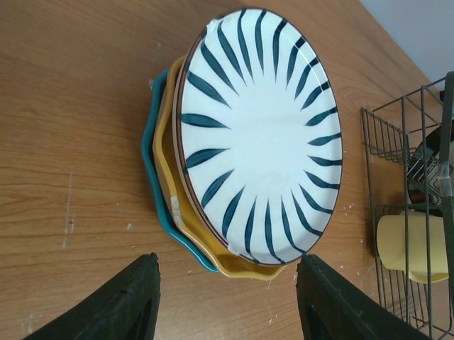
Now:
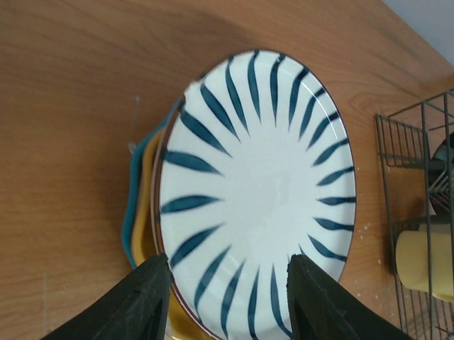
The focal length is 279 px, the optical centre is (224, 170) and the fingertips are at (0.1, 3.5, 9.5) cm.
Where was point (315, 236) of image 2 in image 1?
[305, 188]
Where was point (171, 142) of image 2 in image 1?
[192, 65]
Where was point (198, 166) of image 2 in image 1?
[211, 94]
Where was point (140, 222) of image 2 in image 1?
[160, 129]
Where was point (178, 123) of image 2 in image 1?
[198, 50]
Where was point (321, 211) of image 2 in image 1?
[312, 167]
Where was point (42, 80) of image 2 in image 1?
[83, 10]
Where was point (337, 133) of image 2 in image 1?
[327, 102]
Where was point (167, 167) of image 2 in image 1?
[187, 85]
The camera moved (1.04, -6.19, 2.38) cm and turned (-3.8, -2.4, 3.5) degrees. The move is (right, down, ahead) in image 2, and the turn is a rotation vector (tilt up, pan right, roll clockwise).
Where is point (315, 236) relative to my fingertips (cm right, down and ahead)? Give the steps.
In image 1: (305, 188)
Lens distortion: small
With the camera's turn undone = (305, 188) rotated by (3.8, 2.4, -3.5) degrees = (318, 164)
Shift in y = 164 − 236 = -72 px
Pixels from centre = 164 − 170 = -6 px
Depth = (focal length × move down − pixels from centre × move ahead) ÷ shift = (279 × (-6.19) − (-6) × 2.38) ÷ (-72) = (-1727.01 − (-14.28)) ÷ (-72) = -1712.73 ÷ (-72) = 23.8 cm
Right of the camera = (x − centre x) × depth ÷ focal length = (315 − 224) × 23.8 ÷ 279 = 7.8 cm
Down from the camera = (y − centre y) × depth ÷ focal length = (236 − 170) × 23.8 ÷ 279 = 5.6 cm
Offset = (right, down, depth) − fingertips = (7.8, 5.6, 23.8) − (0.1, 3.5, 9.5) = (7.7, 2.1, 14.3) cm
Between the fingers? no
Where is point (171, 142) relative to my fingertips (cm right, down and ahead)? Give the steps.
In image 1: (192, 65)
Lens distortion: small
With the camera's turn undone = (192, 65) rotated by (3.8, 2.4, -3.5) degrees = (196, 46)
Shift in y = 46 − 142 = -96 px
Pixels from centre = 46 − 170 = -124 px
Depth = (focal length × move down − pixels from centre × move ahead) ÷ shift = (279 × (-6.19) − (-124) × 2.38) ÷ (-96) = (-1727.01 − (-295.12)) ÷ (-96) = -1431.89 ÷ (-96) = 14.9 cm
Right of the camera = (x − centre x) × depth ÷ focal length = (171 − 224) × 14.9 ÷ 279 = -2.8 cm
Down from the camera = (y − centre y) × depth ÷ focal length = (142 − 170) × 14.9 ÷ 279 = -1.5 cm
Offset = (right, down, depth) − fingertips = (-2.8, -1.5, 14.9) − (0.1, 3.5, 9.5) = (-2.9, -5.0, 5.4) cm
Between the fingers? no
